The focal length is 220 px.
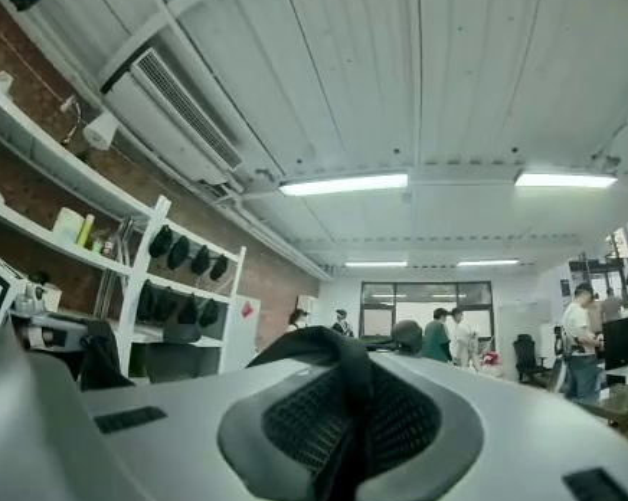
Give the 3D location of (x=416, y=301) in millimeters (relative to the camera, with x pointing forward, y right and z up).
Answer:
(5188, 2627, -1368)

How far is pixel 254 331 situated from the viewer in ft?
8.747

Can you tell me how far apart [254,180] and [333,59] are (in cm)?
191.1

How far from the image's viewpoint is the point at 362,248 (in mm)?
4305

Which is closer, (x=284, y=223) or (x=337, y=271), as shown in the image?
(x=284, y=223)

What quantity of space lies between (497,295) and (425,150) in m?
4.934

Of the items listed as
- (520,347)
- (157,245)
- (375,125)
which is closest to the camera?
(157,245)

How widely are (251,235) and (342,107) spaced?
104.41 inches

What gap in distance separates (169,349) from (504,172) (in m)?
3.437

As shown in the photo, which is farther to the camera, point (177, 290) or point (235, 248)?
point (235, 248)

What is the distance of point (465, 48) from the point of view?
0.871m

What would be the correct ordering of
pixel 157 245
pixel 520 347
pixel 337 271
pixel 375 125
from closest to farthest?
pixel 157 245, pixel 375 125, pixel 520 347, pixel 337 271

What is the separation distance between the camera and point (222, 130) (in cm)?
207.3

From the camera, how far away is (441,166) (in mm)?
1950

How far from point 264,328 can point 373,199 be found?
2.951 m

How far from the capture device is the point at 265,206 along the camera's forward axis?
3554mm

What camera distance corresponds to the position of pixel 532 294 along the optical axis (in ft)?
12.864

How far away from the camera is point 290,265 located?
495.4cm

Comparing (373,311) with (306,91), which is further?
(373,311)

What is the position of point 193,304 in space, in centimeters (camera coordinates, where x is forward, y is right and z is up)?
(178.4, -102.2, -45.3)

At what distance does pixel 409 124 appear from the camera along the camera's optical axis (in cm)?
160.5

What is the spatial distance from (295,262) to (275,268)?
2.285 ft

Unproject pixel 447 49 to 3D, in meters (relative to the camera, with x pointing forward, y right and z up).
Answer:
(0.935, 0.809, 1.339)
